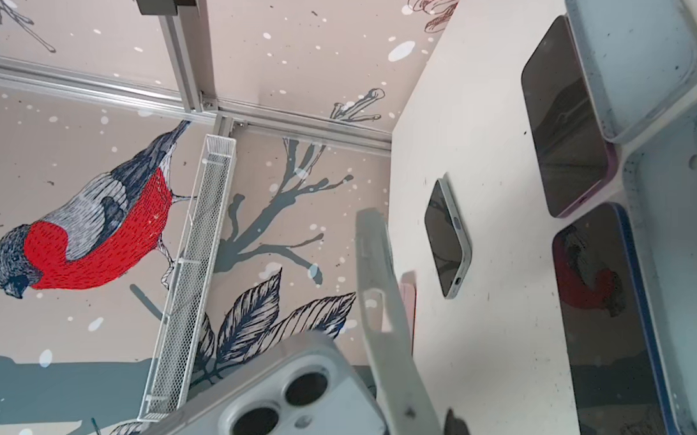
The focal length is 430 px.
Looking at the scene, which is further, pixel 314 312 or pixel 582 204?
pixel 314 312

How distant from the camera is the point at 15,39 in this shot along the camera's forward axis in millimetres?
862

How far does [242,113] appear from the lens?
0.954m

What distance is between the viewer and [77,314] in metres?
0.835

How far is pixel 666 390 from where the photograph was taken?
0.200m

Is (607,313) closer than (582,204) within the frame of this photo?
Yes

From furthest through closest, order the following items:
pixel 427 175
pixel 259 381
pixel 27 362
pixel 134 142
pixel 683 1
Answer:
pixel 134 142, pixel 27 362, pixel 427 175, pixel 683 1, pixel 259 381

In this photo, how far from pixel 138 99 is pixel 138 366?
0.473 metres

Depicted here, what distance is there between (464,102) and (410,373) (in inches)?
19.37

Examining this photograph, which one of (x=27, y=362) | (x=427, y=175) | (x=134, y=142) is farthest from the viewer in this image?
(x=134, y=142)

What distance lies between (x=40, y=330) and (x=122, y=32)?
1.583 feet

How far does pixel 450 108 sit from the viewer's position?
58.9 centimetres

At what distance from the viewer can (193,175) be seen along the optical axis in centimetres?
93.1

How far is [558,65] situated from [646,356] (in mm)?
214

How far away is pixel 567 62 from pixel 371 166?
0.702 m

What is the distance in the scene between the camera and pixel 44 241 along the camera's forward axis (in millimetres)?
859

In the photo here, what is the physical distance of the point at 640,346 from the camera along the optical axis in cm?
21.5

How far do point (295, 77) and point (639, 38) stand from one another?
2.289 feet

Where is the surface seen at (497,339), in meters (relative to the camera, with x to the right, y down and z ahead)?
(0.140, 0.105, 0.386)

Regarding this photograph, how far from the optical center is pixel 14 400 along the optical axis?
788 millimetres

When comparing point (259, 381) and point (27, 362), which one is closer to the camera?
point (259, 381)

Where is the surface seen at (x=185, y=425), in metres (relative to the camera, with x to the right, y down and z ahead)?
(-0.046, 0.057, 0.142)

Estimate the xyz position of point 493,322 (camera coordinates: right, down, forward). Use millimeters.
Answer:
(141, 94, 400)
